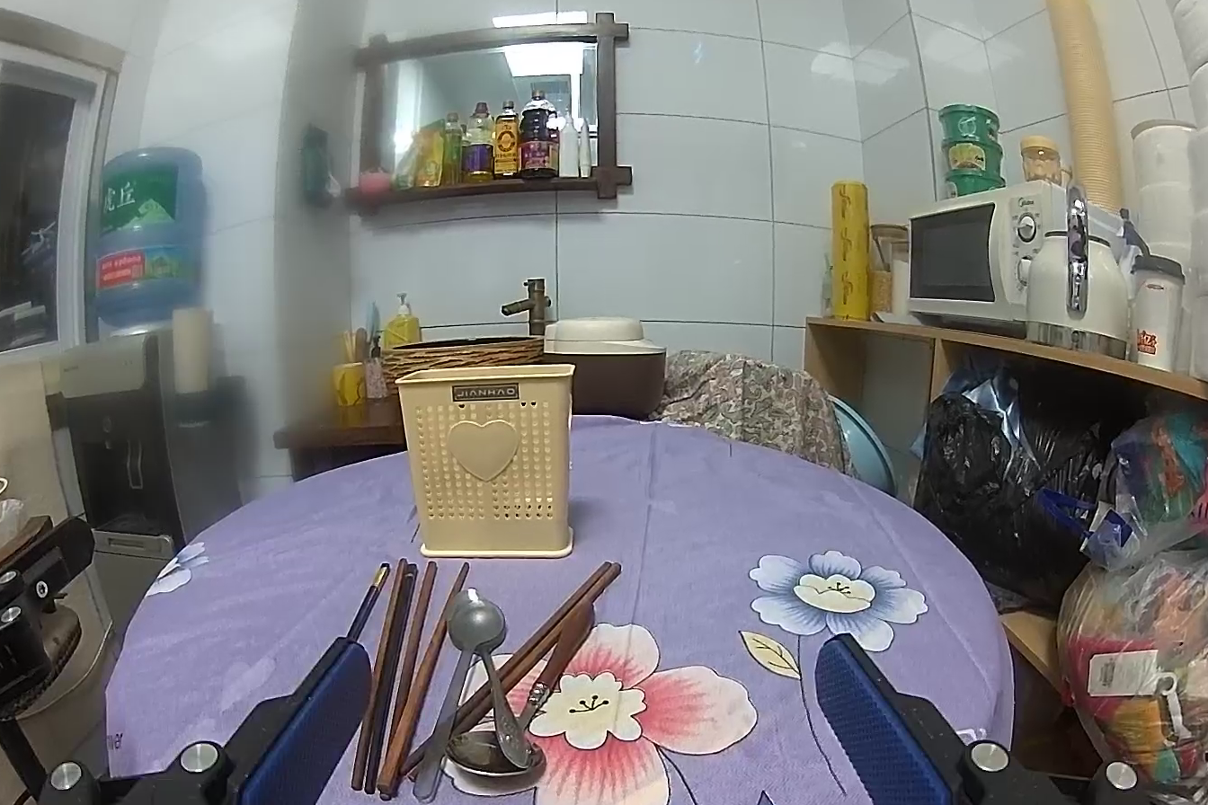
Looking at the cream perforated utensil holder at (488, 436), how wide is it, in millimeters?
My estimate is 132 millimeters.
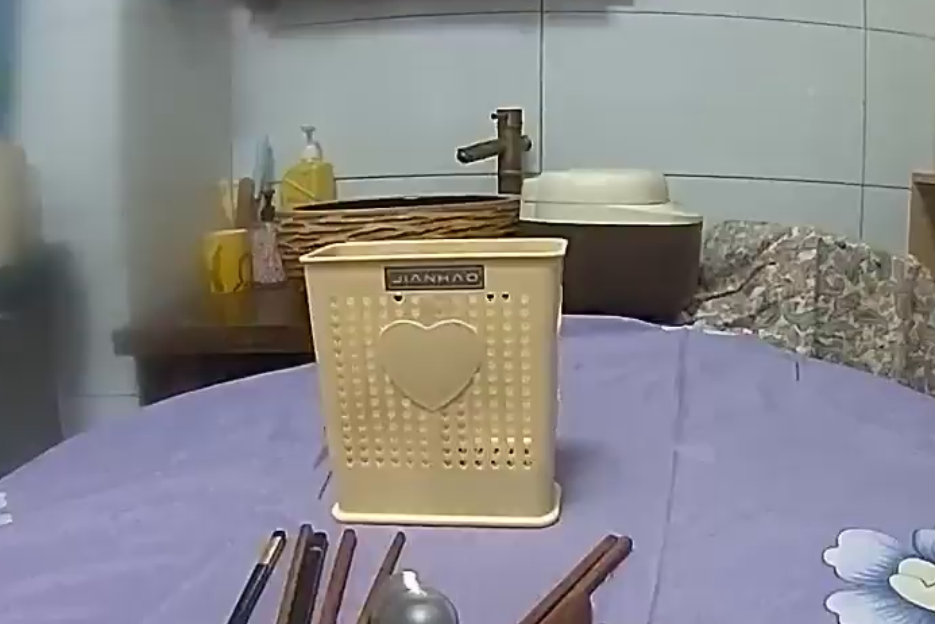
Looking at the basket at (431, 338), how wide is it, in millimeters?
My estimate is 131 millimeters.
